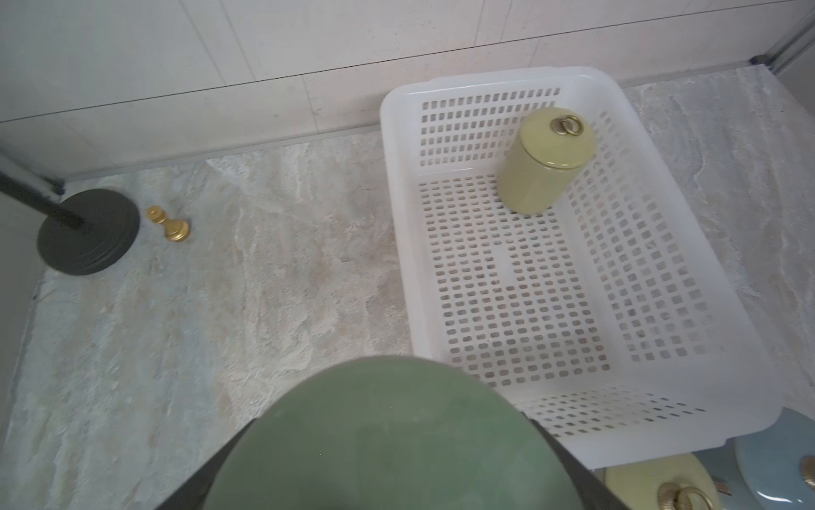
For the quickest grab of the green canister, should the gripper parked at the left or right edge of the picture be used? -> Right.
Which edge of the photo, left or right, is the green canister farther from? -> Left.
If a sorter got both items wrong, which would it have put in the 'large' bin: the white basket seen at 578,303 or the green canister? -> The green canister.
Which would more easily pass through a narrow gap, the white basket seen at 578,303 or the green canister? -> The green canister.
